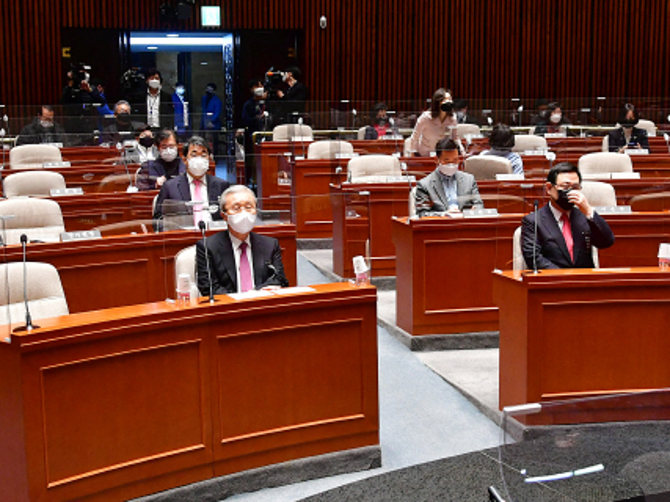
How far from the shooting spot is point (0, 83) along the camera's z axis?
573 inches

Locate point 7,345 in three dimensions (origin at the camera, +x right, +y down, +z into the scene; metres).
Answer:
(-1.26, 0.36, 3.84)

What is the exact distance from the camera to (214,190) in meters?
6.89

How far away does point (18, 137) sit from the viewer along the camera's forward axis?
38.5 ft

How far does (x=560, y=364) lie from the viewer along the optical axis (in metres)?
4.97

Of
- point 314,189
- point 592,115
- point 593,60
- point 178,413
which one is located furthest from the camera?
point 593,60

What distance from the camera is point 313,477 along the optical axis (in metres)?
4.60

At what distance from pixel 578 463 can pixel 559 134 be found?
9.57 meters

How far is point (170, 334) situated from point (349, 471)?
1.13 m

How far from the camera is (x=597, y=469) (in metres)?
2.85

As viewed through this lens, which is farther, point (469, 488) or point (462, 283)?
point (462, 283)

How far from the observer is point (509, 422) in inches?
104

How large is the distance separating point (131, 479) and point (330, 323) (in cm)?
113

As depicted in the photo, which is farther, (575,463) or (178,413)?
(178,413)

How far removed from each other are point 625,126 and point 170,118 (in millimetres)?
5586

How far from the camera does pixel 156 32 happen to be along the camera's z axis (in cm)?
1509

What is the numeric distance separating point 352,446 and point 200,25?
11307 millimetres

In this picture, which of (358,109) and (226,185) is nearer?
(226,185)

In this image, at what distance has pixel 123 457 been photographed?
13.4 feet

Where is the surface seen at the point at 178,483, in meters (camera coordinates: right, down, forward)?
(-0.67, 1.00, 4.27)

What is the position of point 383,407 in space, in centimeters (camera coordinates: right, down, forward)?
(27, 88, 559)

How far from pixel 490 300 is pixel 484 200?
0.70 meters

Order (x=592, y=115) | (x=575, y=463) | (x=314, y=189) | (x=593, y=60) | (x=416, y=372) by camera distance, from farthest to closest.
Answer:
(x=593, y=60) → (x=592, y=115) → (x=314, y=189) → (x=416, y=372) → (x=575, y=463)
